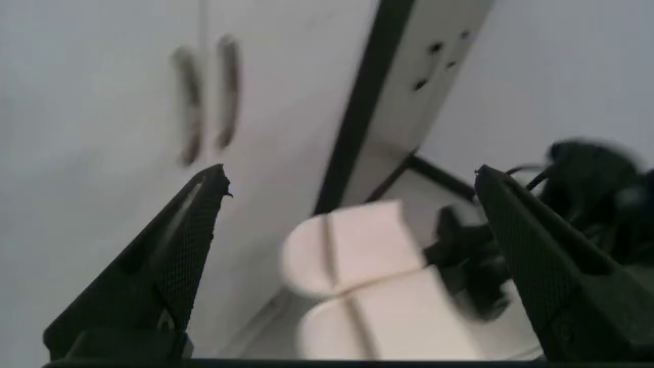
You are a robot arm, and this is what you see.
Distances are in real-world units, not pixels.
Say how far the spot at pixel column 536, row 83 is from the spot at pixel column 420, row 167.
around 21 inches

